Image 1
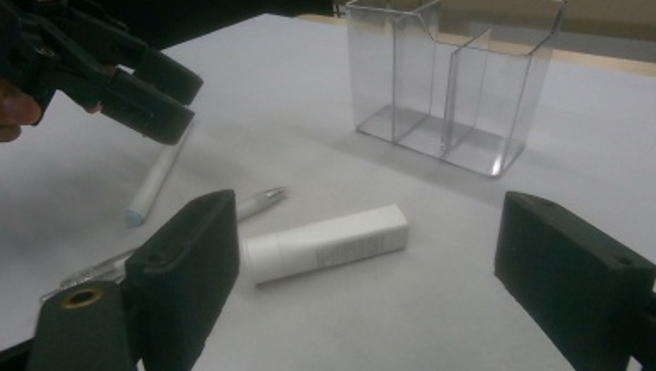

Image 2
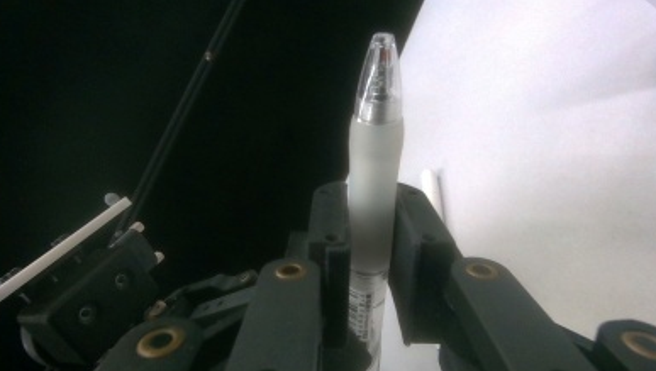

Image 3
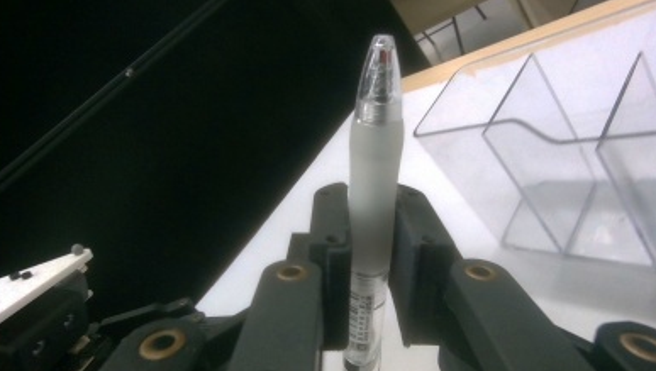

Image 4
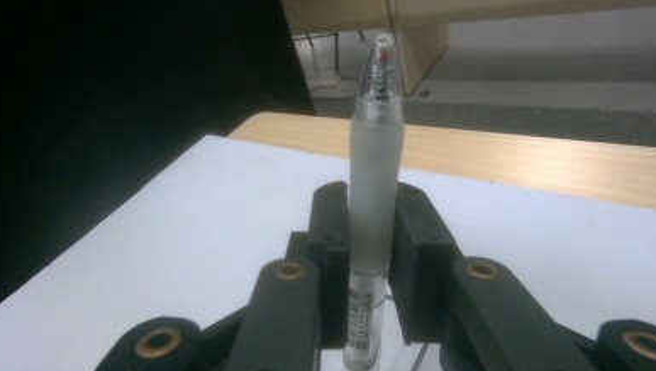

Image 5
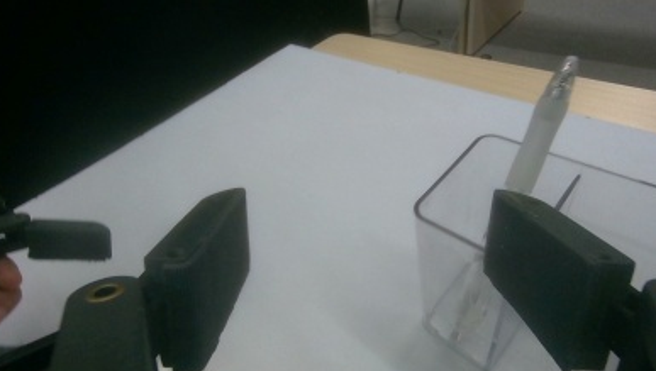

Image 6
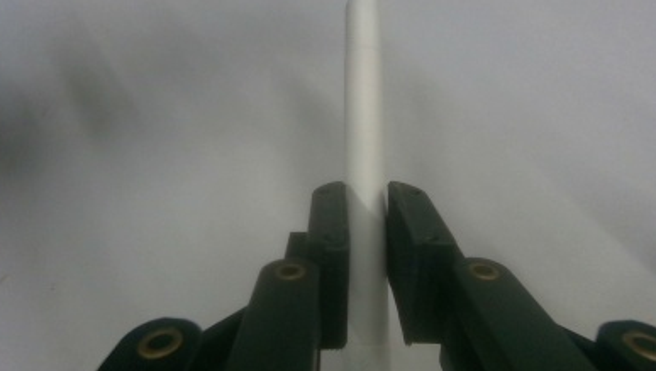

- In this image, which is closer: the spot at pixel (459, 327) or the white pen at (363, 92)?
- That's the spot at pixel (459, 327).
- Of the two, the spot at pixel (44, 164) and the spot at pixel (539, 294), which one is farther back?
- That would be the spot at pixel (44, 164).
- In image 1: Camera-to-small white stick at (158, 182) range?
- The small white stick at (158, 182) sits about 27.4cm away.
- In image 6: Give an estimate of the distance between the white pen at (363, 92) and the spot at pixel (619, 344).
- Straight line: 7.1cm.
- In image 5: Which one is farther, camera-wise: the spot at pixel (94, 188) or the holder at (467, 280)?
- The spot at pixel (94, 188) sits farther back.
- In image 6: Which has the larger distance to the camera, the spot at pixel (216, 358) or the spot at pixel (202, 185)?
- The spot at pixel (202, 185) is further away.
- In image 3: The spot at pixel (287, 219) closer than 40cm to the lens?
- No.
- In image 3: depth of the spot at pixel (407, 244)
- The camera is 7.8cm from the spot at pixel (407, 244).
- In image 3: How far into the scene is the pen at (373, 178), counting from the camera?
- It's about 8.2cm away.
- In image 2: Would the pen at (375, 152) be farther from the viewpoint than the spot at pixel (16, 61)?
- No.
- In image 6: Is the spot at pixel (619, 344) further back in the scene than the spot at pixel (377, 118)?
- No.
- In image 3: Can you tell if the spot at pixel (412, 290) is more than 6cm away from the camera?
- Yes.
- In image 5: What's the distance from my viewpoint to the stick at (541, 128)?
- 14.9cm or so.
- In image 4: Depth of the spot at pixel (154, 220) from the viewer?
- Estimated at 40.8cm.
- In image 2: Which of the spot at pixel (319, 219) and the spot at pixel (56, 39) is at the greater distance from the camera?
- the spot at pixel (56, 39)
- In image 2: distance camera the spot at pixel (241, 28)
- Estimated at 119.0cm.
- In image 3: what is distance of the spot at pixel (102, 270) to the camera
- I'd say 106.7cm.
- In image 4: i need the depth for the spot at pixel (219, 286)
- It's 31.0cm away.
